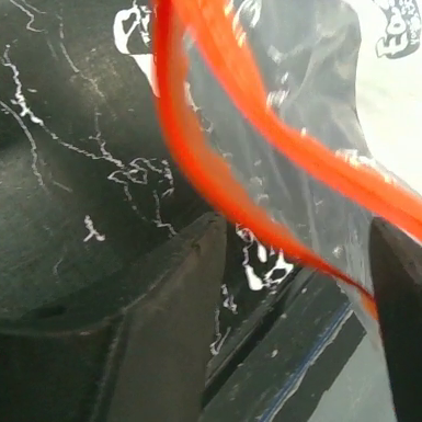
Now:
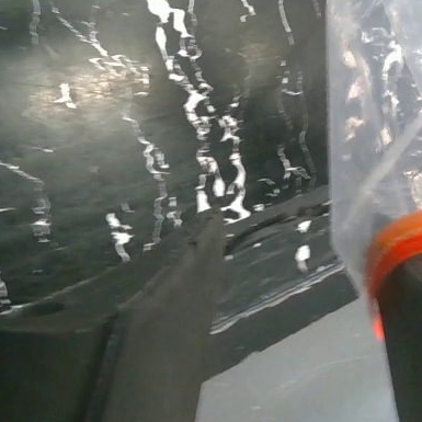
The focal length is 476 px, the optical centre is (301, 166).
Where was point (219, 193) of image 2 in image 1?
[263, 259]
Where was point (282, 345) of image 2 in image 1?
[344, 372]
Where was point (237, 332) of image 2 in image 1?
[307, 382]
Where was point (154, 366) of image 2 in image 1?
on the gripper
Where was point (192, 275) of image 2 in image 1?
on the gripper
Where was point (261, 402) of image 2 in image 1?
out of view
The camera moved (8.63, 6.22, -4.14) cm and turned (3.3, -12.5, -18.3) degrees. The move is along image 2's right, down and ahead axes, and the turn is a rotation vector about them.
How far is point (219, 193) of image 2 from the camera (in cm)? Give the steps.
In image 1: (263, 259)
Lens distortion: small
Without the rotation = (263, 259) rotated by (-3.3, 12.5, 18.3) degrees = (334, 287)
Shift in x = 334 − 219 = 115 px
Pixels from centre = 334 − 301 = 33 px
Depth = (focal length × move right − pixels from centre × move ahead) ÷ shift = (476 × 8.63 − 33 × (-4.14)) ÷ 115 = (4107.88 − (-136.62)) ÷ 115 = 4244.5 ÷ 115 = 36.9 cm
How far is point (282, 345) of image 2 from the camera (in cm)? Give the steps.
In image 1: (344, 372)
Lens distortion: small
Without the rotation = (344, 372) rotated by (-3.3, 12.5, 18.3) degrees = (376, 432)
Shift in x = 376 − 282 = 94 px
Pixels from centre = 376 − 301 = 75 px
Depth = (focal length × move right − pixels from centre × move ahead) ÷ shift = (476 × 8.63 − 75 × (-4.14)) ÷ 94 = (4107.88 − (-310.5)) ÷ 94 = 4418.38 ÷ 94 = 47.0 cm
